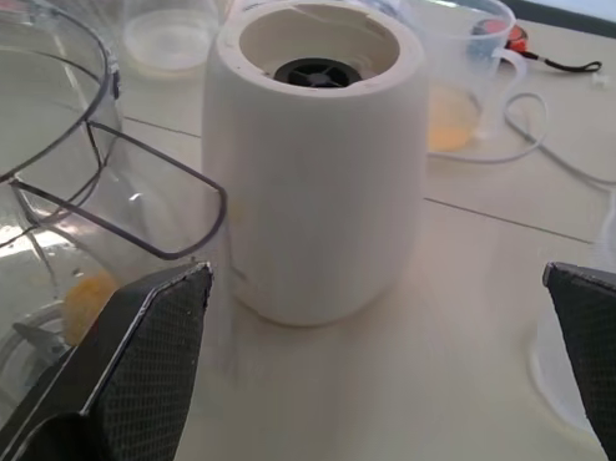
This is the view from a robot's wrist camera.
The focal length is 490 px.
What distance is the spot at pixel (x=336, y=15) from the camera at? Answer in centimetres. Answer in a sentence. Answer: Looking through the camera, the spot at pixel (x=336, y=15) is about 27.2 cm away.
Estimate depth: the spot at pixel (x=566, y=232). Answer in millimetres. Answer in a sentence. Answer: Seen from the camera, the spot at pixel (x=566, y=232) lies at a depth of 376 mm.
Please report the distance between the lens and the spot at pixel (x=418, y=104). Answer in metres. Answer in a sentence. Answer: The spot at pixel (x=418, y=104) has a depth from the camera of 0.231 m.
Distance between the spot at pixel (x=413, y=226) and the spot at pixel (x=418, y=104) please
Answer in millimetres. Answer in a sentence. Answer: The real-world distance between the spot at pixel (x=413, y=226) and the spot at pixel (x=418, y=104) is approximately 82 mm.
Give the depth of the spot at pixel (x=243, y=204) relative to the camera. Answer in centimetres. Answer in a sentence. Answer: The spot at pixel (x=243, y=204) sits 25.4 cm from the camera.
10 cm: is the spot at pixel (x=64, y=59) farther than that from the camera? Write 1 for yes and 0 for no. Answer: 1
